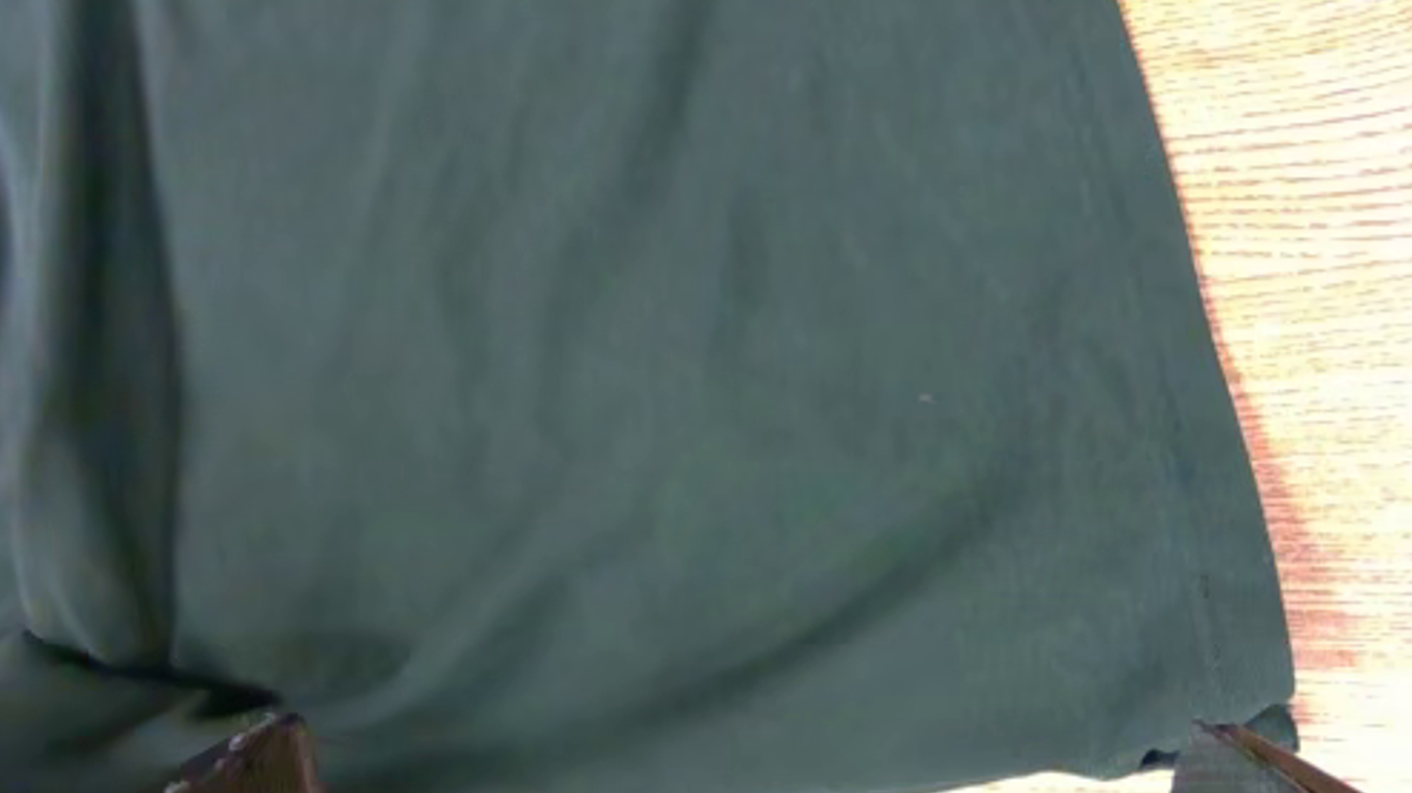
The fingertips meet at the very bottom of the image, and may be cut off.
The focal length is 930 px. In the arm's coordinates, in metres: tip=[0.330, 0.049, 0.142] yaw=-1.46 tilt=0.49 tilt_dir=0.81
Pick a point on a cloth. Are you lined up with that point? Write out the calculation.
Cloth: at (542, 373)
Where the gripper would land: (965, 529)
Offset right in the picture: about -0.126 m
Offset up in the picture: about 0.039 m
Picture right, in the arm's axes = (cos(yaw), sin(yaw)) = (cos(-1.46), sin(-1.46)) = (0.111, -0.994)
Picture up, in the arm's axes = (-sin(yaw), cos(yaw)) = (0.994, 0.111)
Move = offset right * picture right + offset up * picture up = -0.126 * (0.111, -0.994) + 0.039 * (0.994, 0.111) = (0.025, 0.130) m
Target = tip + move = (0.330, 0.049) + (0.025, 0.130) = (0.355, 0.179) m
Distance to move = sqrt(0.025^2 + 0.130^2) = 0.132 m
Lined up (within 0.02 m)? 0.132 >= 0.02, so no
